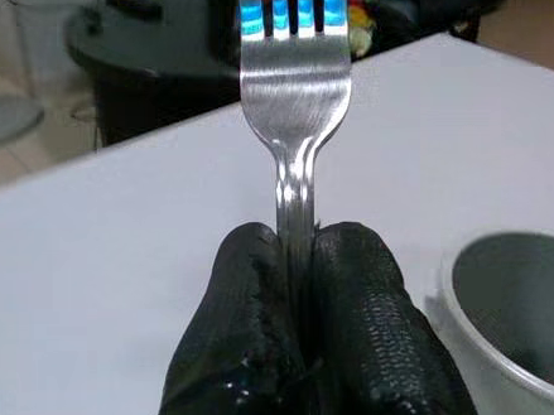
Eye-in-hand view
Where along the depth axis is the spot at (309, 100), counting from the camera? No need to be exact. The camera is 114 millimetres from the spot at (309, 100).
What distance separates the spot at (71, 169) from the camera? No need to be exact. Around 344 millimetres.
Tell me how far into the scene the spot at (303, 281) sits, measured from the camera. No need to be exact. 89 millimetres or so.
How far away from the viewer does the spot at (194, 78) sit? No need to be exact. 871 millimetres, roughly.
